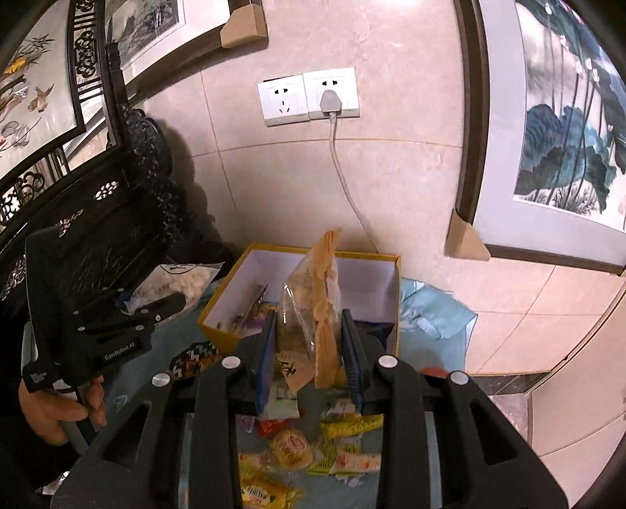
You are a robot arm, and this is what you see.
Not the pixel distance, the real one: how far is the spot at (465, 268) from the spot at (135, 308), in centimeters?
Approximately 57.6 centimeters.

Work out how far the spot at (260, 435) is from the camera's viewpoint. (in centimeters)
Approximately 29.3 centimeters.

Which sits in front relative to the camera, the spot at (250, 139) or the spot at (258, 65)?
The spot at (258, 65).

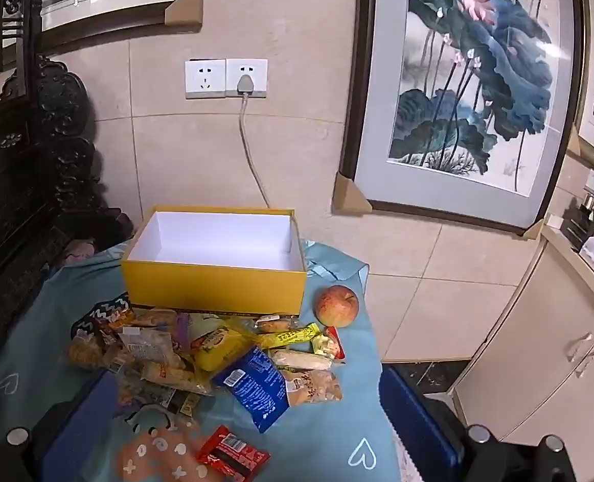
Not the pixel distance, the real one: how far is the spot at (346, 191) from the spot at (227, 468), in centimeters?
Approximately 58.0 centimeters.

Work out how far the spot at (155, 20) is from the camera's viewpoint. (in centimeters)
Approximately 46.7 centimeters.

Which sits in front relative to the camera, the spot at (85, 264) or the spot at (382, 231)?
The spot at (85, 264).

